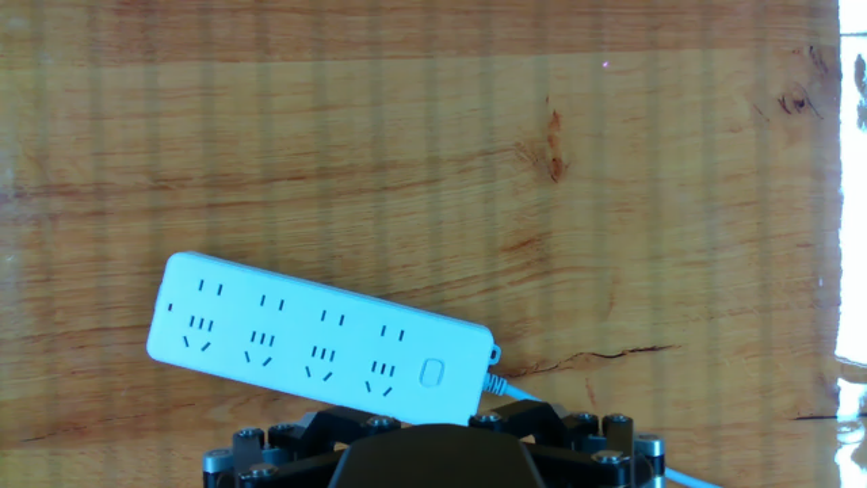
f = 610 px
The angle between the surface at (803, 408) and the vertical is 90 degrees.
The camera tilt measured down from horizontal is 89 degrees.
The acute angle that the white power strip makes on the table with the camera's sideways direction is 14 degrees.
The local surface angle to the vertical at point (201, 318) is 90 degrees.
